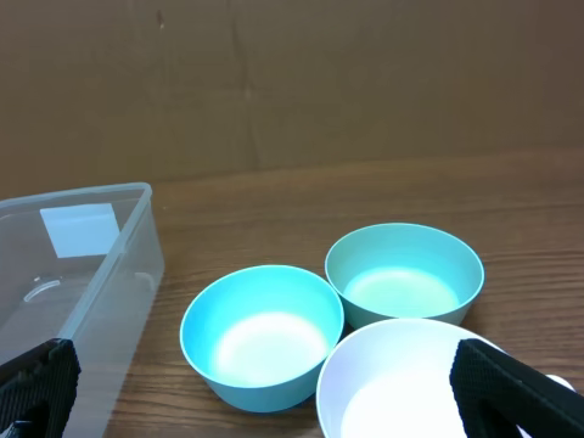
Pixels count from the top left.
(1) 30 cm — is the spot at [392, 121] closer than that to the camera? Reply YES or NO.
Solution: NO
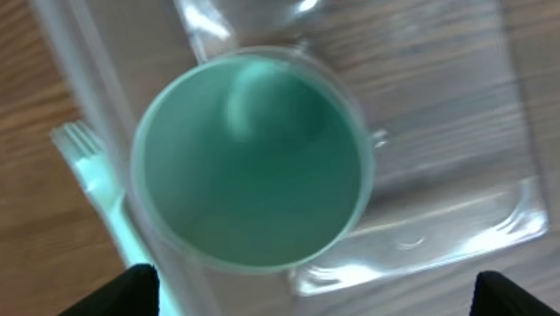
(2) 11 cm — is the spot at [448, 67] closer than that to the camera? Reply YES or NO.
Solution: NO
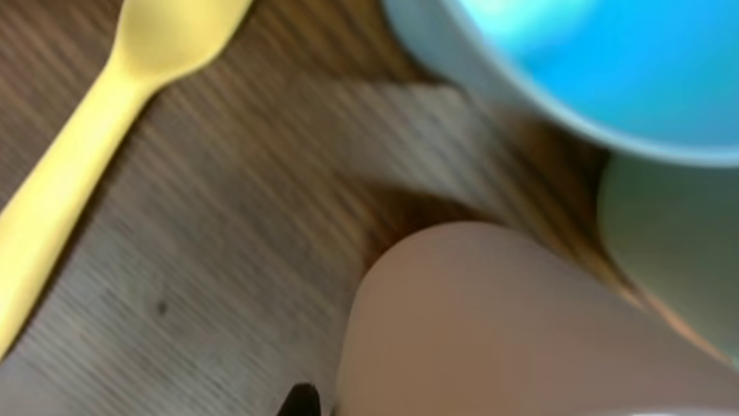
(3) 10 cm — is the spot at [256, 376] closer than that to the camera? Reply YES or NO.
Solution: NO
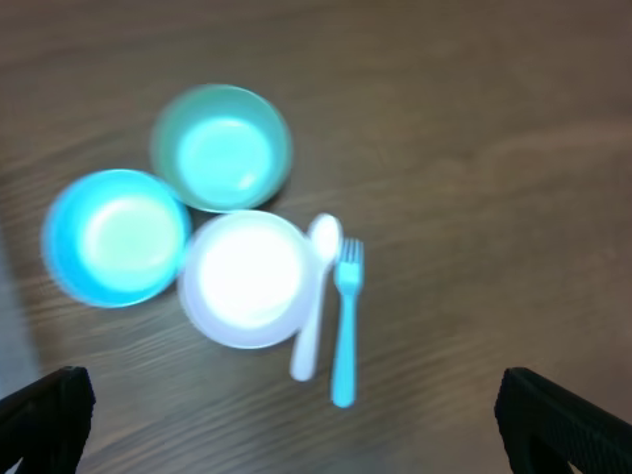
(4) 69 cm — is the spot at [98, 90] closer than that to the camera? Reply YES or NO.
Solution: YES
